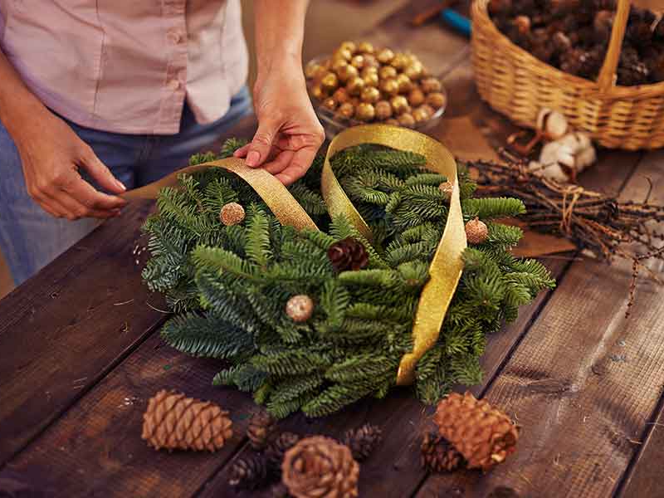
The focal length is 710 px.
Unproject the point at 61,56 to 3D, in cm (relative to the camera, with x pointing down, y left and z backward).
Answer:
(-30, 42, -110)

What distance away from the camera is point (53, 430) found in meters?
0.80

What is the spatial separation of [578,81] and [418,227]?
0.50 metres

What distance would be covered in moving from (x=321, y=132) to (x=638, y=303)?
0.51 meters

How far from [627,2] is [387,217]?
0.55 m

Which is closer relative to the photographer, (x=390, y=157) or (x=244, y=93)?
(x=390, y=157)

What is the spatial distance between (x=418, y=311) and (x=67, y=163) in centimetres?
56

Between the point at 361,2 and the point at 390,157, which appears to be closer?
the point at 390,157

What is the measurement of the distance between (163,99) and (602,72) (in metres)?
0.73

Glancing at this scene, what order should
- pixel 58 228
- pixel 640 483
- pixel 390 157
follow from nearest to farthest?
pixel 640 483
pixel 390 157
pixel 58 228

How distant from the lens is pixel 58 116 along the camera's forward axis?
1.14m

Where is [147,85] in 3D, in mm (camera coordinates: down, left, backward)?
(-266, 301, -1167)

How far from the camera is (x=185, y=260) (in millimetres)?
879

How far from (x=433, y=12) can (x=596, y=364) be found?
99 cm

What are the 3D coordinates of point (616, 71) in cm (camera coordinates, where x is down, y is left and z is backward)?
(-30, -49, -120)

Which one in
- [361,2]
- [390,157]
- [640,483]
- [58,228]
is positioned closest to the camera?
[640,483]

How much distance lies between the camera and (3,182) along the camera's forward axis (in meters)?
1.17

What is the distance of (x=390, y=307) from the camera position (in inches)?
31.9

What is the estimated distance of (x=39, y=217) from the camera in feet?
3.92

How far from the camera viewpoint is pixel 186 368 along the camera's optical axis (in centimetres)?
87

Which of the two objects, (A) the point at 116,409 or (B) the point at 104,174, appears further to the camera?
(B) the point at 104,174

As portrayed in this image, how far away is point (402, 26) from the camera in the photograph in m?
1.58

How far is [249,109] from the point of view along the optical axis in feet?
4.61
